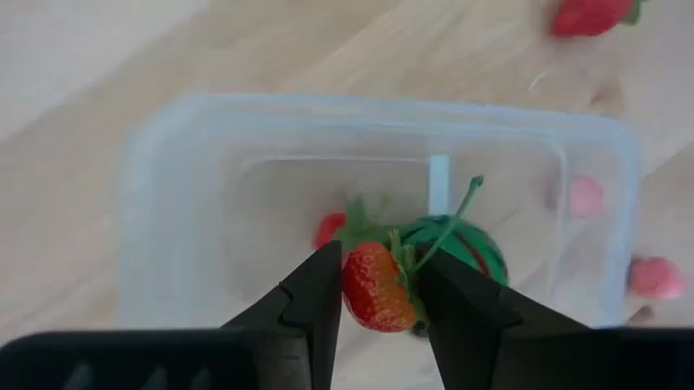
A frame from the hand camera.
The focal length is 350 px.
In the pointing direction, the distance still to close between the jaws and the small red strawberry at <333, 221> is 8 cm.
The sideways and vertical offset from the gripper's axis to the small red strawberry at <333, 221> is 2 cm left and 2 cm down.
